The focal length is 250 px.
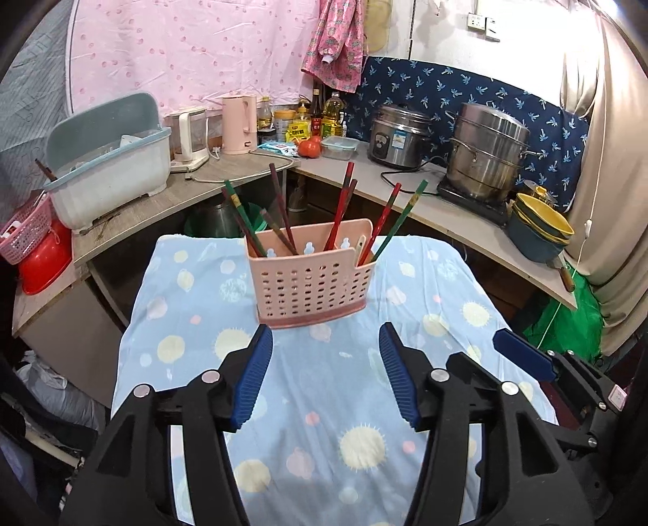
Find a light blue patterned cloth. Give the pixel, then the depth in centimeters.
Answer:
(324, 405), 29.4 centimeters

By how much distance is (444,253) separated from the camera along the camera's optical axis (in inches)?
21.46

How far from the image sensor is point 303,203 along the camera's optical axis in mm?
1085

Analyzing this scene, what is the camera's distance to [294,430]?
0.263 meters

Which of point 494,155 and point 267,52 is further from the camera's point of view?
point 267,52

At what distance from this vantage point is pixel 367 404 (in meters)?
0.298

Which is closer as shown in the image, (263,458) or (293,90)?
(263,458)

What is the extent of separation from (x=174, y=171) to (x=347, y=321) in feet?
2.524

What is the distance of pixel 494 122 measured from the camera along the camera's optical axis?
1.760ft

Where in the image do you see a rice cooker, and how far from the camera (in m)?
(399, 135), 0.857 m

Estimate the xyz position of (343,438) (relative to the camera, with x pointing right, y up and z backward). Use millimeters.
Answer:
(24, -223, -259)

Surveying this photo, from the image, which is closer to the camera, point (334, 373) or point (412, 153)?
point (334, 373)

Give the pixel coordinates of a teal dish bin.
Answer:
[109,166]

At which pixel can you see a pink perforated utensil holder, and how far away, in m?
(311, 279), 0.334 m

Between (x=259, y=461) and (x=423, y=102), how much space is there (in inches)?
53.21

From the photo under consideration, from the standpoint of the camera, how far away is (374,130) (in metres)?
0.917

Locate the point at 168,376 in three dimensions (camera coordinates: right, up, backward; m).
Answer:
(-0.229, -0.167, -0.287)

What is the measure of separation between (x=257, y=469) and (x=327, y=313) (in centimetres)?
26.2

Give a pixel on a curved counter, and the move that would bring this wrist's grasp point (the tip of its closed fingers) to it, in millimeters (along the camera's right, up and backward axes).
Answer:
(466, 226), offset (426, 144, -527)

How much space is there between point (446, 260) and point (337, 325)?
30.9 cm

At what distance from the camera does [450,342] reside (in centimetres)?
36.9

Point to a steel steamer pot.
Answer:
[488,151]

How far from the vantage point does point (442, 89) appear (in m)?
0.844
